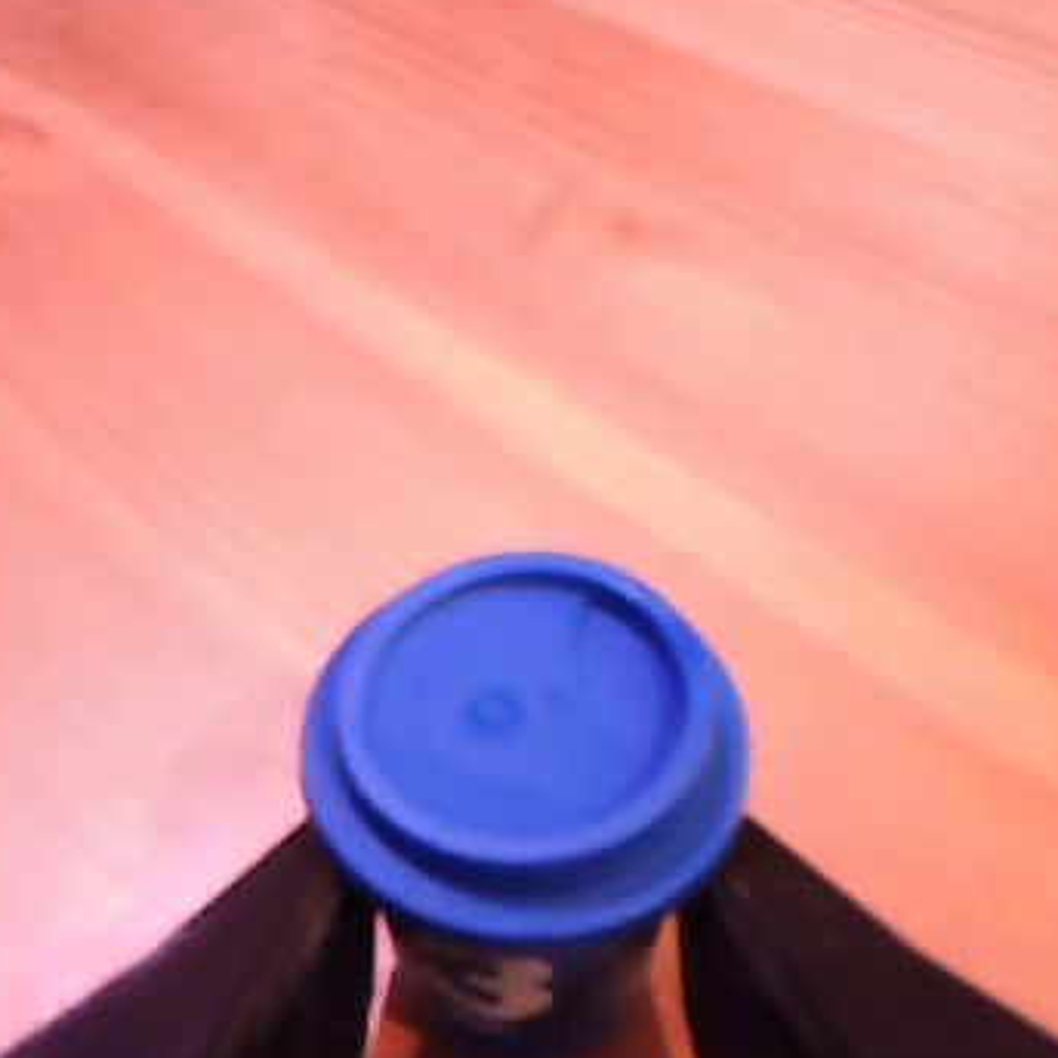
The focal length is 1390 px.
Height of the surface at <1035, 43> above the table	0.0 cm.
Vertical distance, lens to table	13.2 cm.
